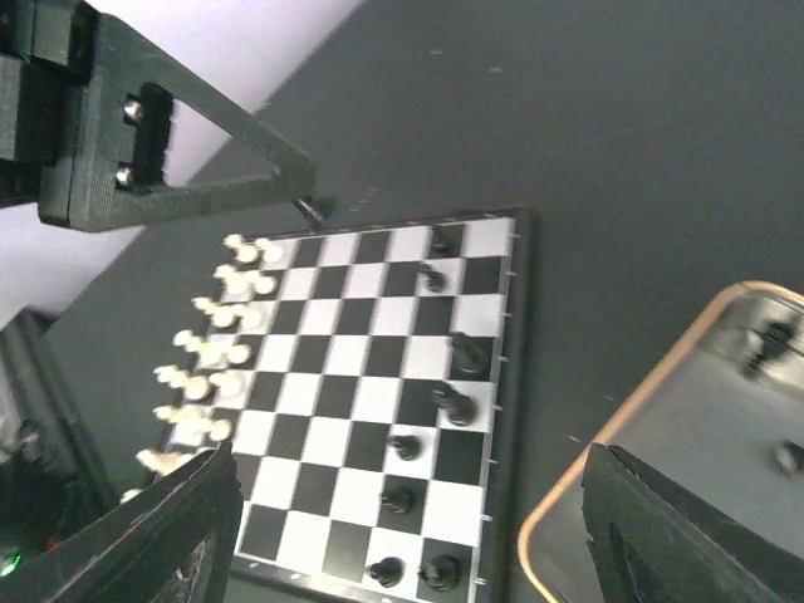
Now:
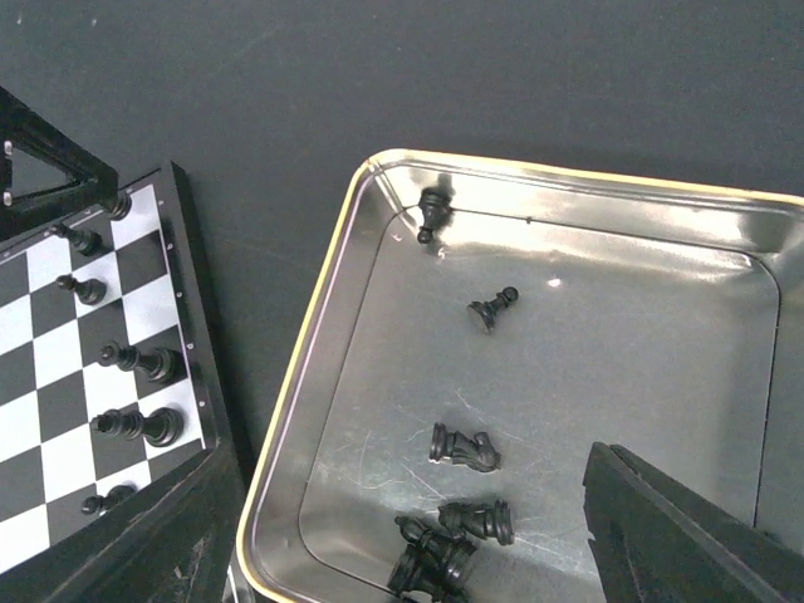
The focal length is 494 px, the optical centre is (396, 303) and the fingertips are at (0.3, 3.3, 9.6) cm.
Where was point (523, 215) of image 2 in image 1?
out of view
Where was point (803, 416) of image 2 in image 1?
out of view
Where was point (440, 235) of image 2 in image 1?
[766, 366]
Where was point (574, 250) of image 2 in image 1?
out of view
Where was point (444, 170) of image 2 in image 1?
[800, 312]
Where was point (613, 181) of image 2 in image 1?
out of view
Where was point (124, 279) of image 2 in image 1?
[466, 283]
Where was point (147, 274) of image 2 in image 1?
[484, 287]
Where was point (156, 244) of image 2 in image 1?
[497, 266]
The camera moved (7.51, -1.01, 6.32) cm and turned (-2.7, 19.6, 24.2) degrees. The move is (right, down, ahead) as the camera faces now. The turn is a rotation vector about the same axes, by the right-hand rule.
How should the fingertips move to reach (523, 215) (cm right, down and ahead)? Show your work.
In image 1: out of view, so can't triangulate
Depth by eye ≈ 23.9 cm
Right of the camera = (x - centre x) · depth / focal length = (523 - 396) · 23.9 / 494 = 6.1 cm
Down from the camera = (y - centre y) · depth / focal length = (215 - 303) · 23.9 / 494 = -4.3 cm
From the fingertips = (right, down, depth) - fingertips = (6.1, -4.3, 23.9) - (0.3, 3.3, 9.6) = (5.8, -7.6, 14.3) cm
Is that point where the fingertips would close? no
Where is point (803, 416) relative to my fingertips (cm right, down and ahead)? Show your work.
In image 1: out of view, so can't triangulate
Depth by eye ≈ 18.3 cm
Right of the camera ≈ 15.3 cm
Down from the camera ≈ 4.3 cm
From the fingertips = (right, down, depth) - fingertips = (15.3, 4.3, 18.3) - (0.3, 3.3, 9.6) = (15.0, 1.0, 8.7) cm
Is that point where the fingertips would close? no
